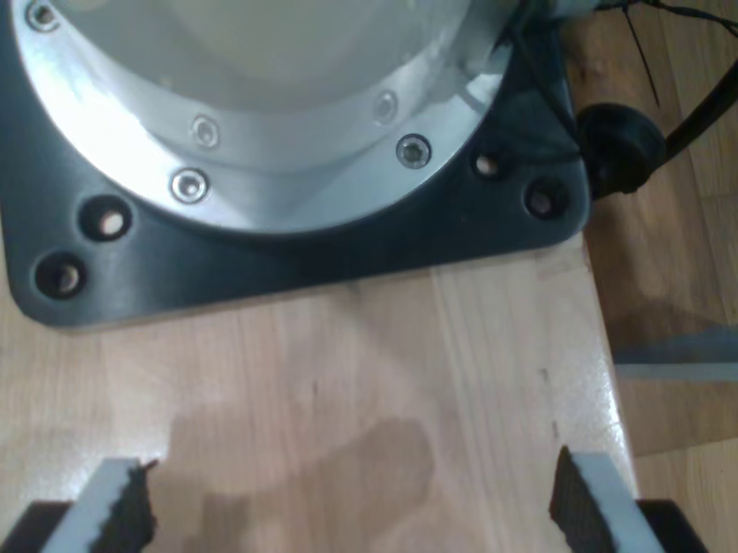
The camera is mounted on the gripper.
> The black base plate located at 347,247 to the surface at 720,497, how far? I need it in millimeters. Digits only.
954
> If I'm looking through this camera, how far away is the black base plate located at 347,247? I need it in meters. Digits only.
0.164
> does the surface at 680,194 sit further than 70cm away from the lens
yes
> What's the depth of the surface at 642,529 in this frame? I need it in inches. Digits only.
4.0
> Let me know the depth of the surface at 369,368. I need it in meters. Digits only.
0.181
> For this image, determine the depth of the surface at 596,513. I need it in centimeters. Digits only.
10.5
